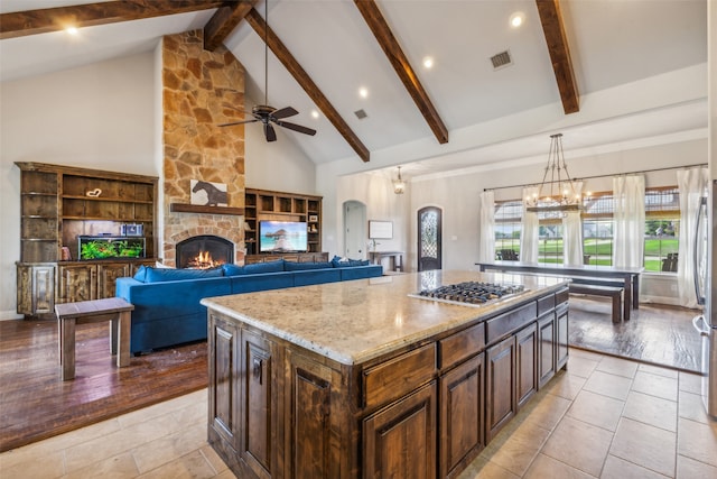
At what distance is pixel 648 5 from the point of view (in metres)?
3.63

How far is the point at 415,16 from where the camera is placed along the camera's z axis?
470cm

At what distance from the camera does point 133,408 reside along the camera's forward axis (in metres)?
2.52

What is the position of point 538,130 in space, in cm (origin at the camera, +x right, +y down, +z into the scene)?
(278, -168, 517)

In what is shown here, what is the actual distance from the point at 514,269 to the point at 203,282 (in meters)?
5.38

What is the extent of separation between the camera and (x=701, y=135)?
5883mm

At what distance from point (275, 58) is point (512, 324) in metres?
6.66

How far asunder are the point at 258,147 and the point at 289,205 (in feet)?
5.22

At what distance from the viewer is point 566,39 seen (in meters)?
4.14

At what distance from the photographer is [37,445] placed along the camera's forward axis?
2078mm

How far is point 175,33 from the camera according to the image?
6238 mm

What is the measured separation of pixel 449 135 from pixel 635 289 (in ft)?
13.8

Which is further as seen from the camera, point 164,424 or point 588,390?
point 588,390

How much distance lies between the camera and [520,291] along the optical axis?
7.77ft

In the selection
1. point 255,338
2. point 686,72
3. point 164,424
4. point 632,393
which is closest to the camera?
point 255,338

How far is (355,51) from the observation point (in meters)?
5.70

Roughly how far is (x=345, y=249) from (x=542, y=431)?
7856 mm

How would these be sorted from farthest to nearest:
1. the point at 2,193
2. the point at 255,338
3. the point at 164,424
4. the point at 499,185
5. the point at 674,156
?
the point at 499,185, the point at 674,156, the point at 2,193, the point at 164,424, the point at 255,338

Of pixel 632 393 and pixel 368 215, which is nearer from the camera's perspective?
pixel 632 393

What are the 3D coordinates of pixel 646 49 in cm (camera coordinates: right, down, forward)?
(347, -228, 402)

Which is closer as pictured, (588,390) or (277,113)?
(588,390)

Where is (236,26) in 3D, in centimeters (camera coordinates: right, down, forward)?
(-221, -387, 608)

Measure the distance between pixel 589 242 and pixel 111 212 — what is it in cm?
960
